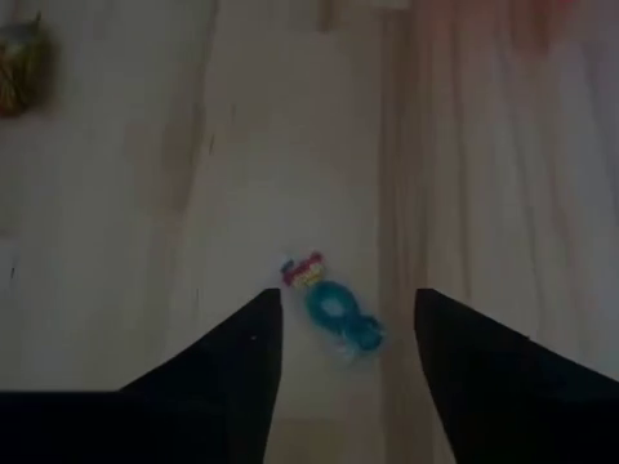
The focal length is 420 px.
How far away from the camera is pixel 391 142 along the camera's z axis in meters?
0.256

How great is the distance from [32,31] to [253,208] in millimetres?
186

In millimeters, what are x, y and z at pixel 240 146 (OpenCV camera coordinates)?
(-41, -51, 252)

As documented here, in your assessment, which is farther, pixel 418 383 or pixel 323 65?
pixel 323 65

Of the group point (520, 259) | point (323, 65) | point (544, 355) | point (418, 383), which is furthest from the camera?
point (323, 65)

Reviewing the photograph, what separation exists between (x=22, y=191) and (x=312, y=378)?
0.194m

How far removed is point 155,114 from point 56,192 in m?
0.073

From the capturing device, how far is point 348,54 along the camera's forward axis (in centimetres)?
27.7

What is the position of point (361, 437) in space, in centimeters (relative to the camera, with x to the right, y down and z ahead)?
(2.5, 10.0, 20.2)

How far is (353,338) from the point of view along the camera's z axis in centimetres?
21.6

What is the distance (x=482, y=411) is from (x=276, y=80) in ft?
0.789

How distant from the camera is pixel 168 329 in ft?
0.709

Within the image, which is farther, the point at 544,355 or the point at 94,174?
the point at 94,174

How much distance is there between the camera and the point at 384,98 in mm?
267

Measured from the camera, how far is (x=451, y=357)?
0.271 feet

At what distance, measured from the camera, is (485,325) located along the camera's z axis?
82 mm

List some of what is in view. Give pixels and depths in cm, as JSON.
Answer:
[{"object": "teal candy", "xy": [342, 317], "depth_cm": 21.6}]

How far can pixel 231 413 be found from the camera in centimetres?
6.1
